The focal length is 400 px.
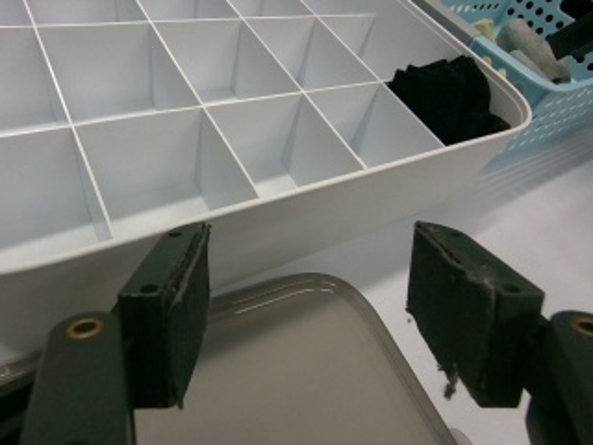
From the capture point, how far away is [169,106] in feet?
0.798

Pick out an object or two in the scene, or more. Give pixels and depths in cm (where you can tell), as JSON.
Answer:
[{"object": "black sock", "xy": [445, 91], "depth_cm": 23.8}, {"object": "smoky clear lid", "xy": [302, 369]}, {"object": "white divided tray", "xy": [175, 165], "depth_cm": 22.2}]

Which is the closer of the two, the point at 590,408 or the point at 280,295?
the point at 590,408

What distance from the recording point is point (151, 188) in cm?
22.5

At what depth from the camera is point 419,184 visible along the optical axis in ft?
0.714

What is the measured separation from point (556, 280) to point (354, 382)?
0.575 feet

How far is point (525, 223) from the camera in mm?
306

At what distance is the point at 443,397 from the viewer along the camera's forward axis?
0.203m

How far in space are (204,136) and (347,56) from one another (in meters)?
0.129

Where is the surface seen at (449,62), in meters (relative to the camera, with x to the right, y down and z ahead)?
(0.097, -0.102, 0.260)

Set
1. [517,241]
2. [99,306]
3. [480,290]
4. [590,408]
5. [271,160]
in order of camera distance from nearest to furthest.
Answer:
1. [590,408]
2. [480,290]
3. [99,306]
4. [271,160]
5. [517,241]

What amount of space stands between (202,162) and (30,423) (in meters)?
0.180

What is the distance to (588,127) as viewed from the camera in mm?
408

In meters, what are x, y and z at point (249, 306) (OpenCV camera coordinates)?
(-0.024, 0.042, 0.199)

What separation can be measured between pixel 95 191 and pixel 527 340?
14.8 cm

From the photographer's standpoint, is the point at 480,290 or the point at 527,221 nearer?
the point at 480,290

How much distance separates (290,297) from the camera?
20.8 cm

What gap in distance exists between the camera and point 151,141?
200mm
